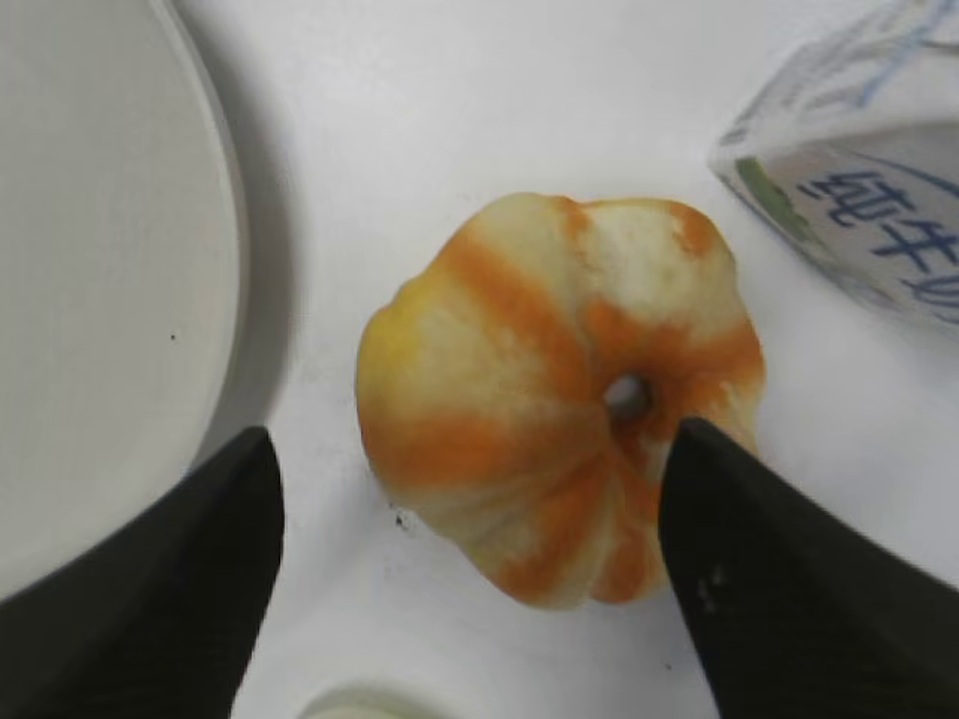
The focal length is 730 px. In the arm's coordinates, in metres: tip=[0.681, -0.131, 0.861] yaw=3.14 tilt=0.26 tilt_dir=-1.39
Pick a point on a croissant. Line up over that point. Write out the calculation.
Croissant: pixel (555, 393)
Where the gripper would land: (479, 441)
Error right in the image: about 0.016 m
Error up in the image: about 0.008 m
Image right, in the arm's axes = (cos(yaw), sin(yaw)) = (cos(3.14), sin(3.14)) = (-1.000, 0.002)
Image up, in the arm's axes = (-sin(yaw), cos(yaw)) = (-0.002, -1.000)
Move = error right * image right + error up * image up = 0.016 * (-1.000, 0.002) + 0.008 * (-0.002, -1.000) = (-0.016, -0.008) m
Target = tip + move = (0.681, -0.131) + (-0.016, -0.008) = (0.665, -0.139) m
Distance to move = sqrt((-0.016)^2 + (-0.008)^2) = 0.018 m
Lined up before moving (within 0.02 m)? 0.018 < 0.02, so yes
